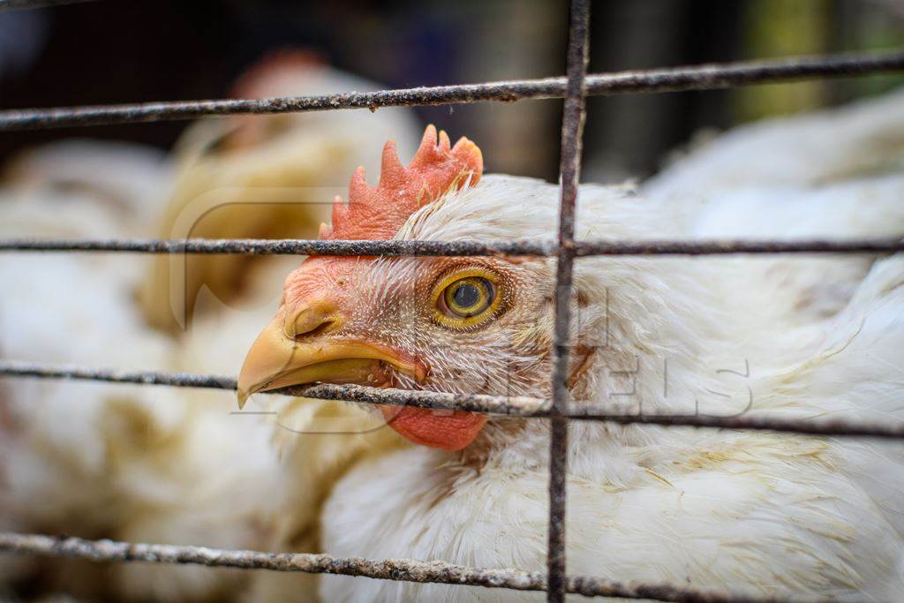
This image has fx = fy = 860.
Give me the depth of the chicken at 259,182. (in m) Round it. 0.24 meters.
